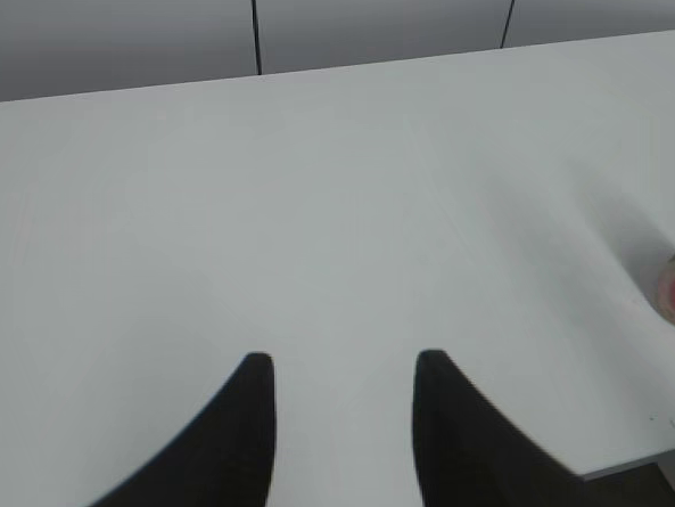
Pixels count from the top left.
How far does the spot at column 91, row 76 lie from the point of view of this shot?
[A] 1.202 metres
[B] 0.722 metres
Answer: B
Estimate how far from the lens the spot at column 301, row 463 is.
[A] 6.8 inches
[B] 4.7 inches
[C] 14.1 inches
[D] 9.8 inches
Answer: C
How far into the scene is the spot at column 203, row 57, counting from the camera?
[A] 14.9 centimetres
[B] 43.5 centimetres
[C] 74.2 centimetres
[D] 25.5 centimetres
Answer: C
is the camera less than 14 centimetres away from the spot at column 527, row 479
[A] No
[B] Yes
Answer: B
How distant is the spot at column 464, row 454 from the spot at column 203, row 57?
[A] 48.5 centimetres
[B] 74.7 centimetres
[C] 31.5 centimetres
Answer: B
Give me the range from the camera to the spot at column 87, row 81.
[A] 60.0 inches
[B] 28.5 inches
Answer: B
